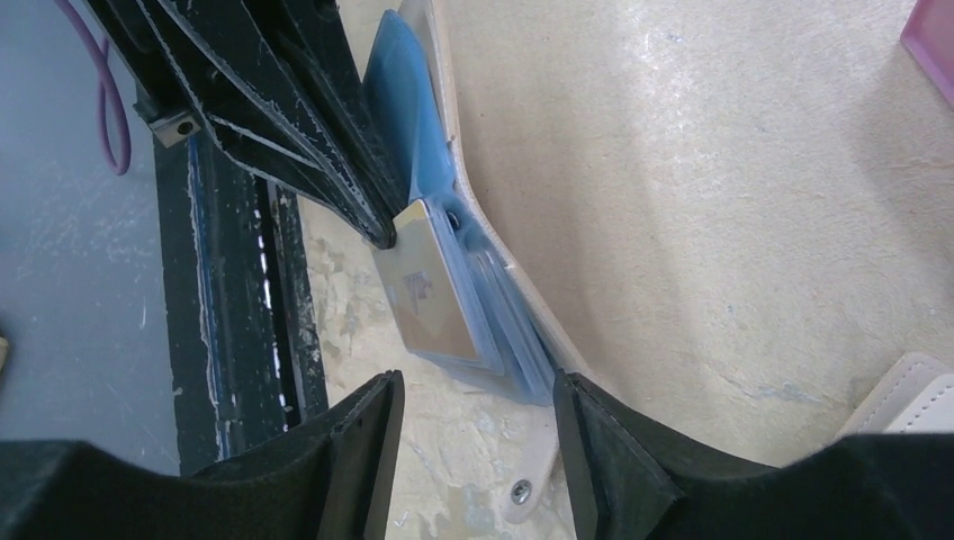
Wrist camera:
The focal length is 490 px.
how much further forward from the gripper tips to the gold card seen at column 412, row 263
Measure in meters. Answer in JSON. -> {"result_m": 0.05}
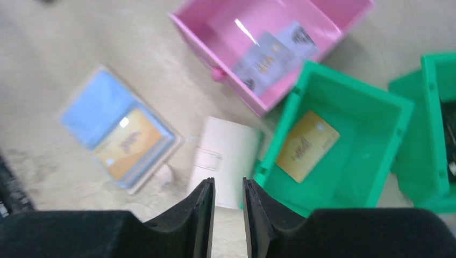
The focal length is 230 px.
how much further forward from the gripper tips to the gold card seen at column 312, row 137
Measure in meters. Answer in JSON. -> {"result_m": 0.14}
